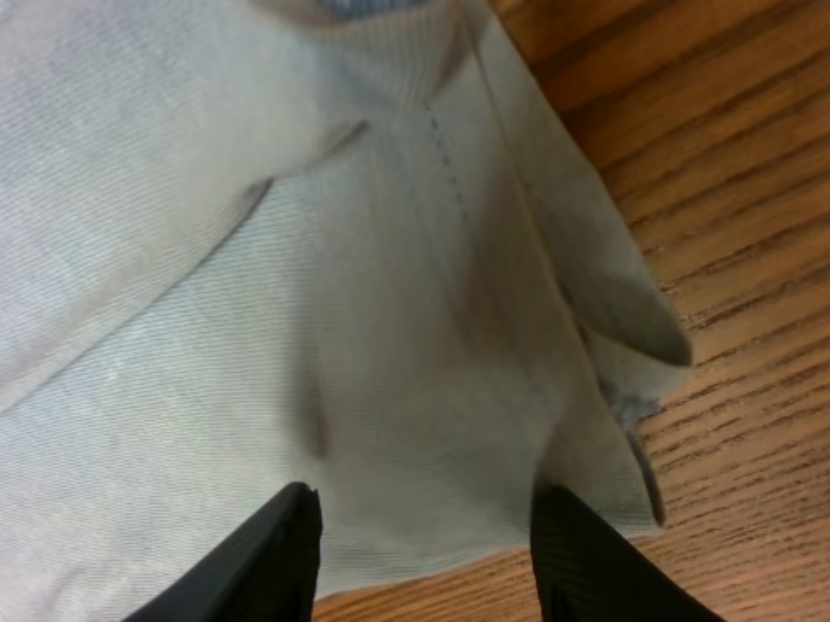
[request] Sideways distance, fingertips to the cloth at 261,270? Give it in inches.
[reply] left by 1.1 inches
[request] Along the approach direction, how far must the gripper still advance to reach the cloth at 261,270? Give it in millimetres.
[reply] approx. 20 millimetres
